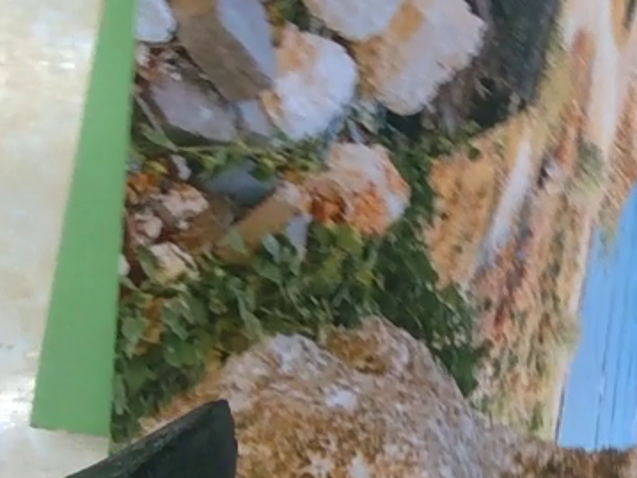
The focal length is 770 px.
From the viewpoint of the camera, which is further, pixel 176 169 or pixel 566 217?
pixel 566 217

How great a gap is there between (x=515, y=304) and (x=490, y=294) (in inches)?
0.42

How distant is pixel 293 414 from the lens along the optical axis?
247mm

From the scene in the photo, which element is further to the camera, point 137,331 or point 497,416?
point 497,416

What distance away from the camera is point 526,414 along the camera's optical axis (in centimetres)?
26.3

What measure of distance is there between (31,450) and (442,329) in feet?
0.459

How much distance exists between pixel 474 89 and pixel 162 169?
0.103m

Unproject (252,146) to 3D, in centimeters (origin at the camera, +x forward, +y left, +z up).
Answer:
(24.0, 1.8, 2.7)

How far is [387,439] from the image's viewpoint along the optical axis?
25.3 centimetres

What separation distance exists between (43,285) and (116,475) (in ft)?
0.541

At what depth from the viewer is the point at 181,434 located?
12.3 centimetres

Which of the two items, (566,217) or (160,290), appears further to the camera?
(566,217)

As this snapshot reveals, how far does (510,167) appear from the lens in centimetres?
26.1

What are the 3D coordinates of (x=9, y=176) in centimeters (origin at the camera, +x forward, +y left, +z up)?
(25.4, 9.1, 1.8)

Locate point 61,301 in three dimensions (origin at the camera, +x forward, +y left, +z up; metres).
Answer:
(0.238, 0.073, -0.019)

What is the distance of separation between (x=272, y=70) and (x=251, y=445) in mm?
115

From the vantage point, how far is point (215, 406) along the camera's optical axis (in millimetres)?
144

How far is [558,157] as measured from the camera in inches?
10.48

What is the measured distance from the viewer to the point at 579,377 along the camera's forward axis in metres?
0.268

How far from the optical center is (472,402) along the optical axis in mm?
260

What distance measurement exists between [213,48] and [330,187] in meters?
0.052
